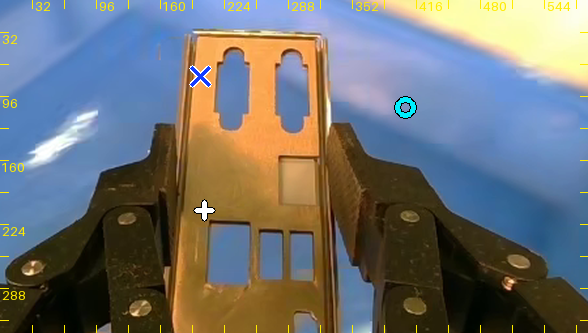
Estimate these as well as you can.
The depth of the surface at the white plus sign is 156 mm.
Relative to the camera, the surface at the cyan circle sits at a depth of 350 mm.
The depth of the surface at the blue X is 173 mm.
